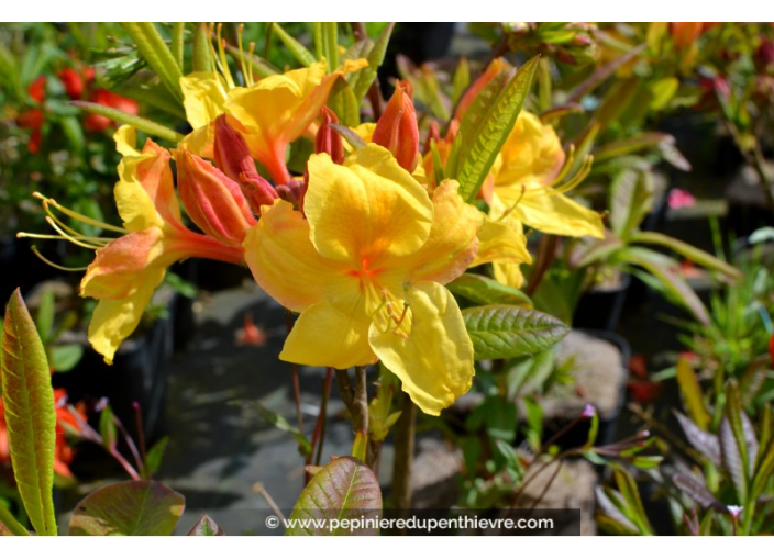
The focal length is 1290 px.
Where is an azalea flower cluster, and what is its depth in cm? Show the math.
Position in the image: (327, 222)
Edge pixels: (41, 196), (599, 235)
Apparent size = √((599 − 41)² + (235 − 196)²) = 559 px
Real size ≈ 14.6 cm
Depth = focal length × real size ÷ apparent size = 1290 × 14.6 ÷ 559 = 33.7 cm
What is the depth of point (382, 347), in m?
0.333
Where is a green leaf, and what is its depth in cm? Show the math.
Position in the image: (490, 125)
Edge pixels: (460, 193), (534, 57)
Apparent size = √((534 − 460)² + (193 − 57)²) = 155 px
Real size ≈ 4.2 cm
Depth = focal length × real size ÷ apparent size = 1290 × 4.2 ÷ 155 = 35.0 cm
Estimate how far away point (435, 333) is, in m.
0.335
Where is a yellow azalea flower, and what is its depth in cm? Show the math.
Position in the image: (372, 273)
Edge pixels: (310, 159), (455, 399)
Apparent size = √((455 − 310)² + (399 − 159)²) = 280 px
Real size ≈ 7.2 cm
Depth = focal length × real size ÷ apparent size = 1290 × 7.2 ÷ 280 = 33.2 cm
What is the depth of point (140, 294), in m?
0.349
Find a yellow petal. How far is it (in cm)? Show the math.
Position in the image: (429, 349)
Edge pixels: (422, 282), (435, 415)
Apparent size = √((435 − 422)² + (415 − 282)²) = 134 px
Real size ≈ 3.5 cm
Depth = focal length × real size ÷ apparent size = 1290 × 3.5 ÷ 134 = 33.7 cm
